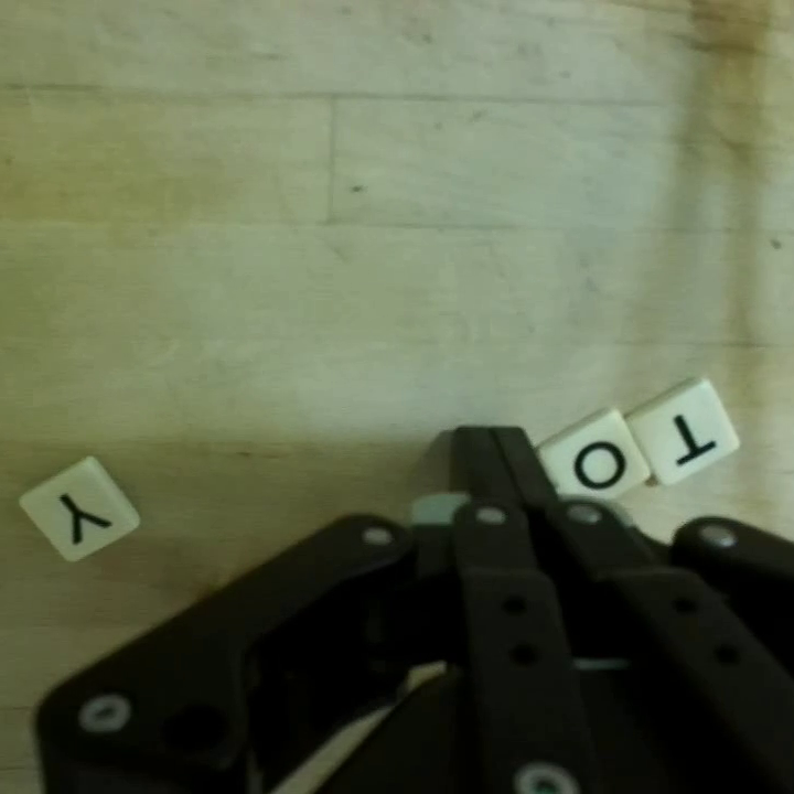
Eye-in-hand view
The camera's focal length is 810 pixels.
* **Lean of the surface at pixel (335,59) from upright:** 90°
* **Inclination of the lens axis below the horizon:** 68°
